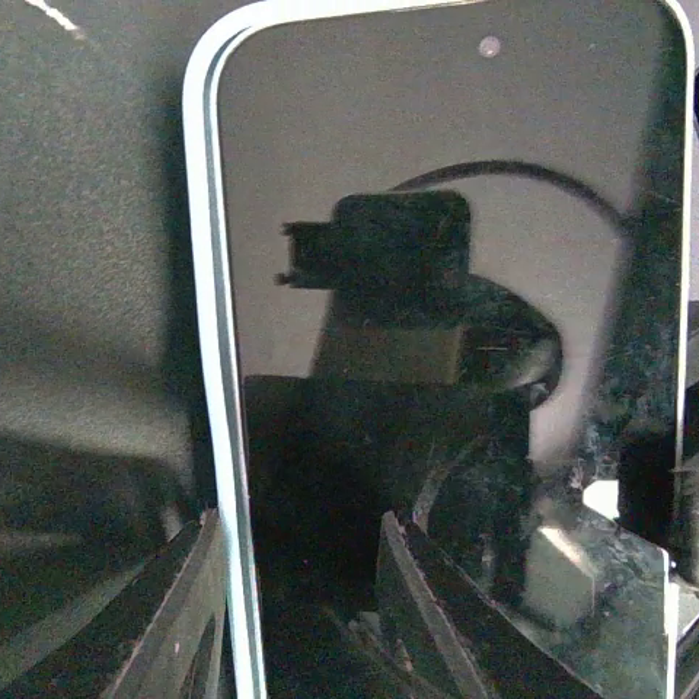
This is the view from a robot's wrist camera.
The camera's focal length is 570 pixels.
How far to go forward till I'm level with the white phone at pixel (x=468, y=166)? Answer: Around 44 millimeters to go.
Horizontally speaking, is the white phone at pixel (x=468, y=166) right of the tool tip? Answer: Yes
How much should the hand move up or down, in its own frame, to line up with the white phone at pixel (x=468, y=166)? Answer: Move 56 millimeters up.
